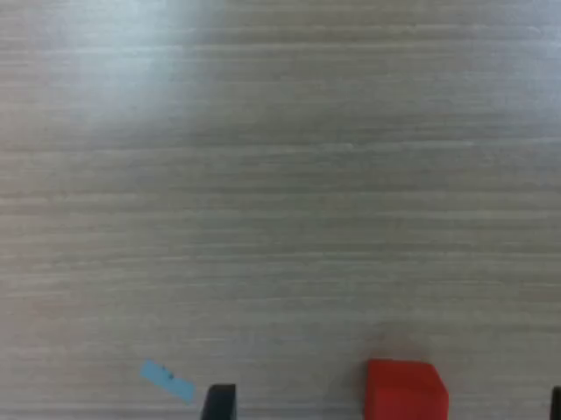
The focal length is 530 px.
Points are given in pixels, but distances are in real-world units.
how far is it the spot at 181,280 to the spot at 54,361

Just about 6.1 centimeters.

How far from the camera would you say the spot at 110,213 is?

Its depth is about 20.6 centimeters.

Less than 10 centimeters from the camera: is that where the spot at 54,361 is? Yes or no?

No.

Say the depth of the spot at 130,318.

Roughly 21.2 centimeters from the viewpoint.

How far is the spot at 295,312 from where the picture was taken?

Roughly 21.1 centimeters from the viewpoint.

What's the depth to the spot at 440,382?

19.5 centimeters, roughly.

